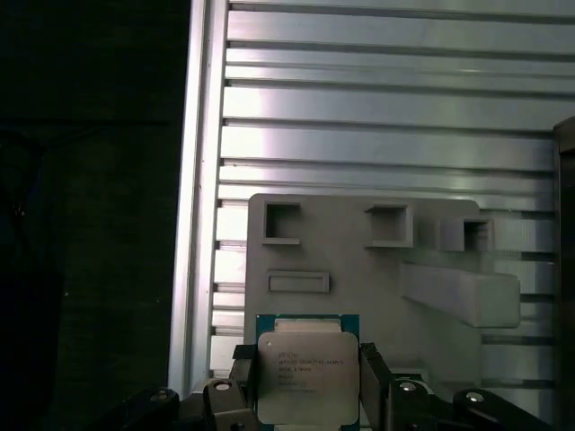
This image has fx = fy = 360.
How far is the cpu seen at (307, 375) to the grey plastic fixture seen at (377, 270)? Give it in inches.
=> 7.8in or so.
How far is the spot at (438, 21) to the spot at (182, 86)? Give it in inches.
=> 40.9in or so.
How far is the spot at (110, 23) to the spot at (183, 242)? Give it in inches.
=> 49.5in or so.
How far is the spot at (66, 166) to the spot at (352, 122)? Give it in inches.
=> 46.4in or so.
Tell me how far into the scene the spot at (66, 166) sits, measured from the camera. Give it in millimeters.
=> I'd say 1202mm.
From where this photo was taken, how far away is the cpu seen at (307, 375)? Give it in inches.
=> About 5.8in from the camera.
